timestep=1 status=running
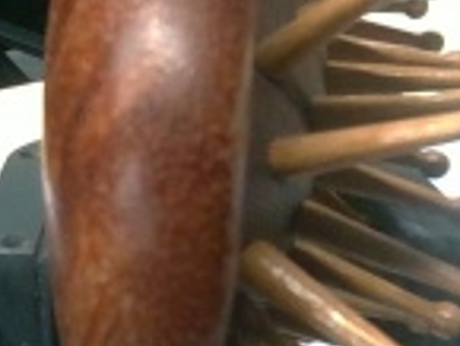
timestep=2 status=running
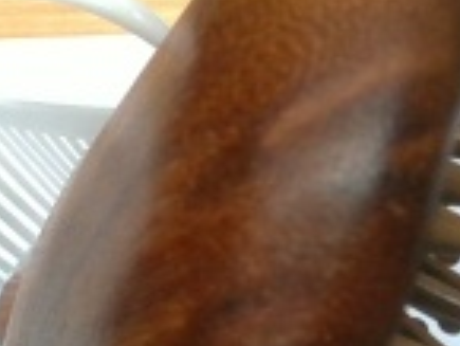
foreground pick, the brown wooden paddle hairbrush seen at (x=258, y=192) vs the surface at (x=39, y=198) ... brown wooden paddle hairbrush seen at (x=258, y=192)
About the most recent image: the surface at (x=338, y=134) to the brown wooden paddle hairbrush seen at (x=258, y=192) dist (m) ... 0.007
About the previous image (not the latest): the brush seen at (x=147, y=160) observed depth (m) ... 0.056
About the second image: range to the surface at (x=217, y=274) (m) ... 0.048
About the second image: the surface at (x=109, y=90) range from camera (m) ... 0.323
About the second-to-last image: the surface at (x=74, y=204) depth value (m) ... 0.060
